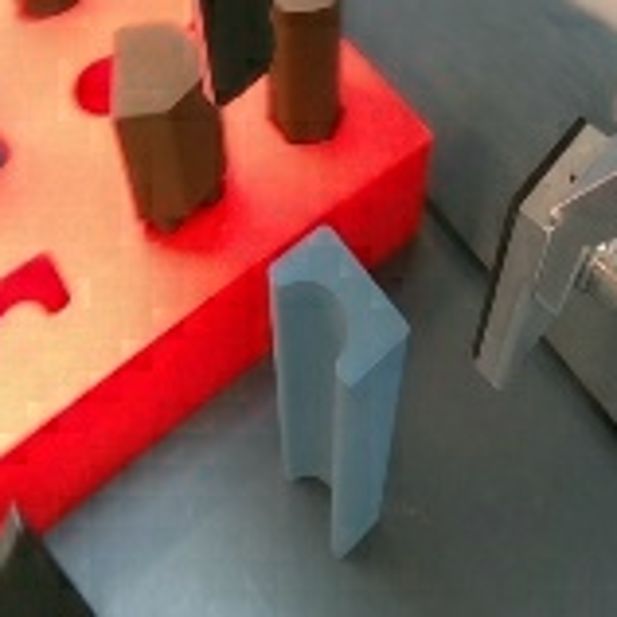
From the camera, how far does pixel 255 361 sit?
28.2 centimetres

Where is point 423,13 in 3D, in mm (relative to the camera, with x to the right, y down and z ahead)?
(61, -117, 320)

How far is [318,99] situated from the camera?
263mm

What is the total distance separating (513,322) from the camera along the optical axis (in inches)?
4.84

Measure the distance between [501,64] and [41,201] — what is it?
0.712 feet

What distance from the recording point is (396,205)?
0.289 metres

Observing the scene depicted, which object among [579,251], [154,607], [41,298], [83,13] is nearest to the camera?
[579,251]

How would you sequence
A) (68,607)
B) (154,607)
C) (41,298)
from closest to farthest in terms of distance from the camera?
(68,607), (154,607), (41,298)

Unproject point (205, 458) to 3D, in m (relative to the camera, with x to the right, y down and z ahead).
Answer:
(-0.044, 0.048, 0.262)

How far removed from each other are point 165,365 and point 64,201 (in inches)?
2.86

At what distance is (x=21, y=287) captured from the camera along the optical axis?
25.0 centimetres

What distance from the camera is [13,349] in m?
0.228

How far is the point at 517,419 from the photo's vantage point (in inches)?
10.53

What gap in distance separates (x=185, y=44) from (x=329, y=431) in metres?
0.121

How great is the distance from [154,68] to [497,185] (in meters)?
0.165

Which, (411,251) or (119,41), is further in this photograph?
(411,251)

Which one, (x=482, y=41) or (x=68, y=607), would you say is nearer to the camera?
(x=68, y=607)

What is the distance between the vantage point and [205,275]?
242mm

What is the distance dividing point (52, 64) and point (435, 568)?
9.89 inches

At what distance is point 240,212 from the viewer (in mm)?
257

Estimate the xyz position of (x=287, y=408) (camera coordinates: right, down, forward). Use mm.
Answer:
(-8, 27, 219)

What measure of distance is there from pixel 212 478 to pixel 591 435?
16.5cm
